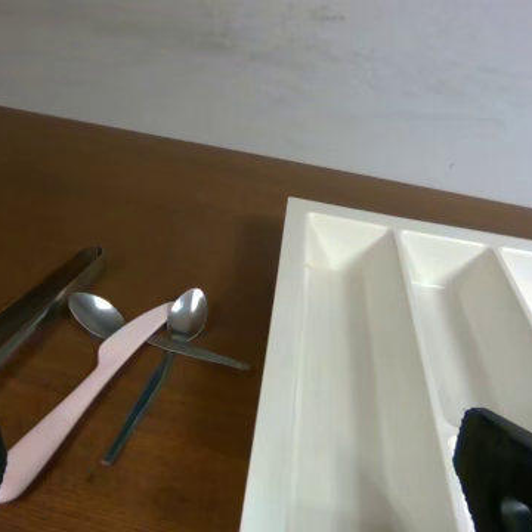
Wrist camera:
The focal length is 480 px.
Going by the photo, to move the spoon located at (191, 309) to where the pink knife located at (30, 452) is, would you go right or left?
Answer:
left
Toward the pink knife located at (30, 452), does the spoon located at (191, 309) need to move up or down in the image?
Answer:
down
Would the gripper's fingertips pass the spoon located at (191, 309) on a forward move of 88 mm? (yes/no)
Answer:
no
Does a 300 mm forward stroke of the gripper leave the fingertips short of the pink knife located at (30, 452)? (yes/no)
Answer:
no
